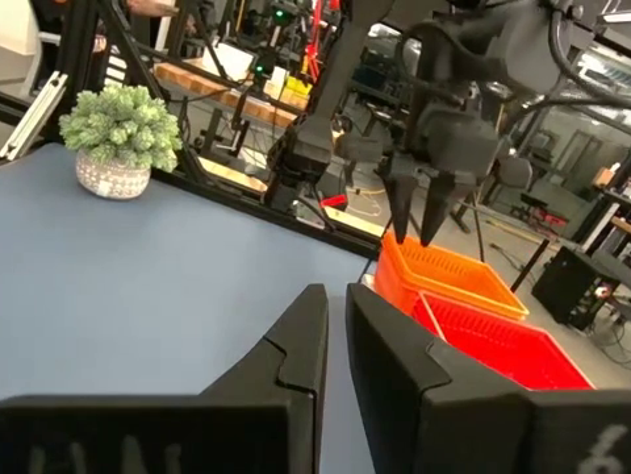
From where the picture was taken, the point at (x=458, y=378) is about 6.2 cm away.
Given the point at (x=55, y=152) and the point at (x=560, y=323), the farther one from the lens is the point at (x=560, y=323).
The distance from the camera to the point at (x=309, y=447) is 4.7 cm.
